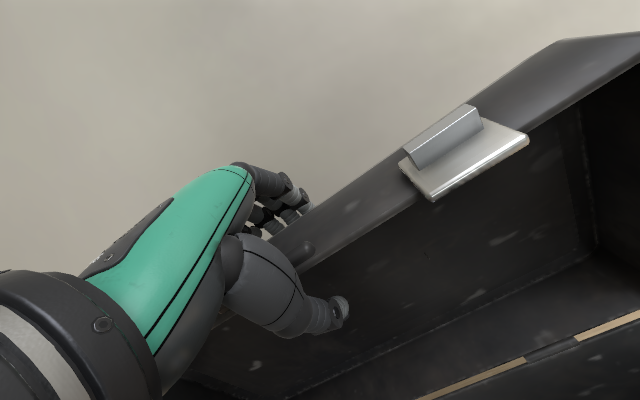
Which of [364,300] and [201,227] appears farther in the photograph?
[364,300]

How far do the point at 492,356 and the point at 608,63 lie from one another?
22.8 centimetres

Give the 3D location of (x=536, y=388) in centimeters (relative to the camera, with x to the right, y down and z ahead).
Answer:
(18.2, 15.8, 21.1)

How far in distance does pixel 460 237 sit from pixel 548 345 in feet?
0.371

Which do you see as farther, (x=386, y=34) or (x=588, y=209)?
(x=386, y=34)

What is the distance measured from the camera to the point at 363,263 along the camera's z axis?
8.01 inches

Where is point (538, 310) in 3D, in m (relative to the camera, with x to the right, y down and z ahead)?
(0.190, 0.096, 0.218)

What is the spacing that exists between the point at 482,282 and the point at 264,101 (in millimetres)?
434

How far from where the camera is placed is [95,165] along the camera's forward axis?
0.531 metres

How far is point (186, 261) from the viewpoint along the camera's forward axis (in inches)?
3.02

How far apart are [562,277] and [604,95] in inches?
6.67

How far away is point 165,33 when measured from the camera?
0.438m

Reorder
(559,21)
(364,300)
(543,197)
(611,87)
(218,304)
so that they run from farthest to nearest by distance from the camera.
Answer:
(559,21), (364,300), (543,197), (611,87), (218,304)

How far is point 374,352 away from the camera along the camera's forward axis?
0.908ft

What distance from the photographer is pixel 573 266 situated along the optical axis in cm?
22.3

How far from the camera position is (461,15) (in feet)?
1.336

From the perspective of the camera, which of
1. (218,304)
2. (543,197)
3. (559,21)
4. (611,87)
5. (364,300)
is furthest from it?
(559,21)

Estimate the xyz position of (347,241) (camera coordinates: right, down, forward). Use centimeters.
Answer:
(1.3, 2.0, 12.0)

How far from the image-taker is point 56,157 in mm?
529

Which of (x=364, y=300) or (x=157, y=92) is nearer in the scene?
(x=364, y=300)

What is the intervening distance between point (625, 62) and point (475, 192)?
98 mm

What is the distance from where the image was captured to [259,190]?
0.152m

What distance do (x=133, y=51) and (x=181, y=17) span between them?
11.0cm
